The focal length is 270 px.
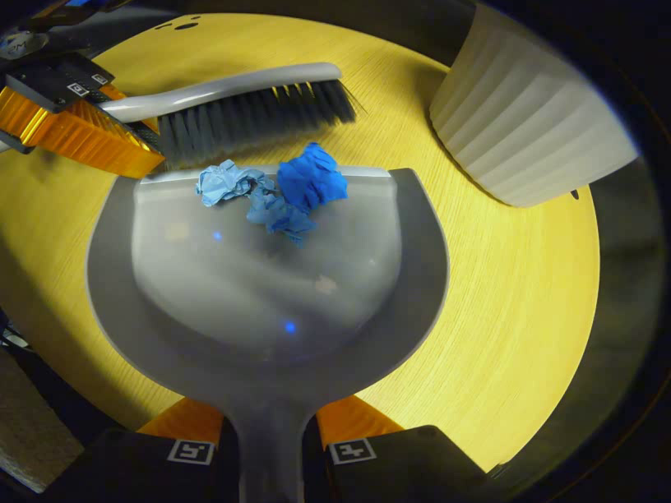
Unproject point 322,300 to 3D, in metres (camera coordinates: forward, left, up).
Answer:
(0.160, 0.007, -0.034)

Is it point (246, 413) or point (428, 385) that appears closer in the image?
point (246, 413)

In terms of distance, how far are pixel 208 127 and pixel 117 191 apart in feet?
0.25

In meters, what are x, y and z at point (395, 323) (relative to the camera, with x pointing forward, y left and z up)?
(0.146, -0.037, -0.046)

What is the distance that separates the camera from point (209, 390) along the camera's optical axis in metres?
0.10

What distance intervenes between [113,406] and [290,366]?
0.524 feet

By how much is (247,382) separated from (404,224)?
147 mm

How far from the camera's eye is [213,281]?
0.482 ft

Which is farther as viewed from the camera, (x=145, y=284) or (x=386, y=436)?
(x=145, y=284)

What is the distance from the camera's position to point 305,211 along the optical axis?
16.7 cm

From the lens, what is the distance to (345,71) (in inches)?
10.30

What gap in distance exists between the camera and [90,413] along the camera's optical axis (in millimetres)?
104

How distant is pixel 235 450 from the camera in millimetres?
61

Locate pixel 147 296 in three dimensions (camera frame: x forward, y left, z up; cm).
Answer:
(12.8, 11.3, -3.1)

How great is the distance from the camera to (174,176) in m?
0.15

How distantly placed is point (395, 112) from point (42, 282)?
41.2 cm

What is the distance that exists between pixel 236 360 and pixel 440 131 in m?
0.29

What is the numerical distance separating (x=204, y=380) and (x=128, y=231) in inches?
4.69

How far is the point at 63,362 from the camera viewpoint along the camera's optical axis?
0.11 m

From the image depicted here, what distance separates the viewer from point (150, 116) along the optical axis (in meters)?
0.10
